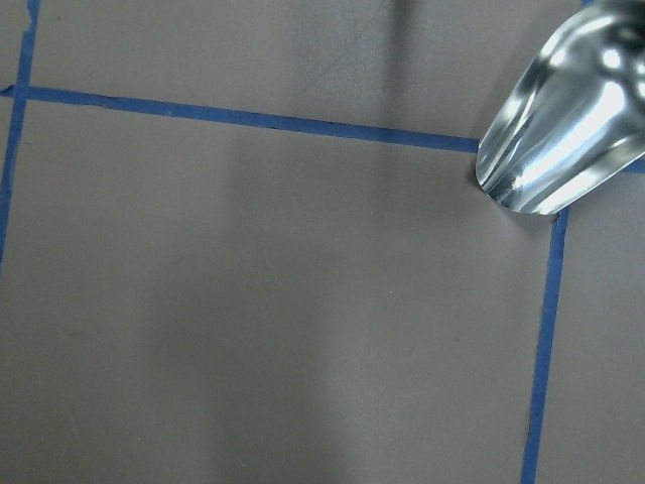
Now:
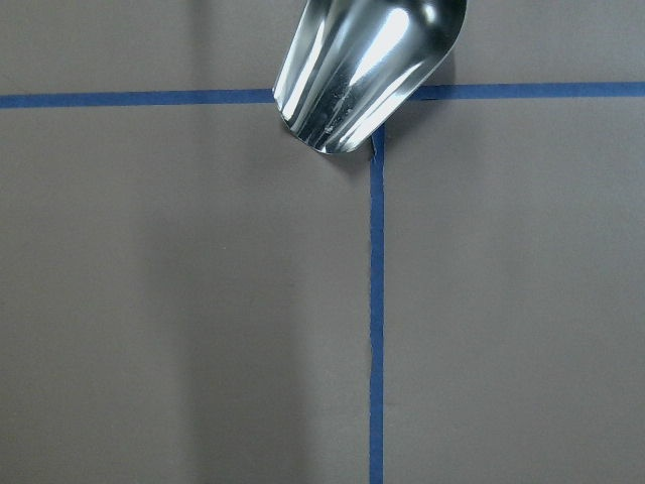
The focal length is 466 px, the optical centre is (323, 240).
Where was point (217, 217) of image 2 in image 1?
[388, 259]
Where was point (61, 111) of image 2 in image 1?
[240, 129]
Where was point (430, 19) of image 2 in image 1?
[642, 95]
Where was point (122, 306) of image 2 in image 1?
[274, 337]
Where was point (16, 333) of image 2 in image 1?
[153, 352]
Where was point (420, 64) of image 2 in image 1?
[628, 138]
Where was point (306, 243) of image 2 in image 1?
[477, 298]
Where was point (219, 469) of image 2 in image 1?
out of view
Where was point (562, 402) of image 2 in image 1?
out of view
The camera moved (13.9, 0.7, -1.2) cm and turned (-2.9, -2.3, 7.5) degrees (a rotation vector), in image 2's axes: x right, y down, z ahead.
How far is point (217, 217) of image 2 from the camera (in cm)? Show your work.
Match in image 1: (388, 259)
Lens distortion: small
Corrected for the turn = (388, 259) rotated by (2.9, 2.3, -7.5) degrees = (408, 226)
Parallax in x = 408 - 217 = 191 px
Pixels from centre = 408 - 323 = 85 px
Depth = (focal length · move right - pixels from centre · move ahead) / parallax = (466 · 13.9 - 85 · (-1.2)) / 191 = (6477.4 - (-102)) / 191 = 6579.4 / 191 = 34.4 cm
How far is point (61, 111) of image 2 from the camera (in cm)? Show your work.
Match in image 1: (240, 129)
Lens distortion: small
Corrected for the turn = (240, 129) rotated by (2.9, 2.3, -7.5) degrees = (243, 115)
Parallax in x = 243 - 61 = 182 px
Pixels from centre = 243 - 323 = -80 px
Depth = (focal length · move right - pixels from centre · move ahead) / parallax = (466 · 13.9 - (-80) · (-1.2)) / 182 = (6477.4 - 96) / 182 = 6381.4 / 182 = 35.1 cm
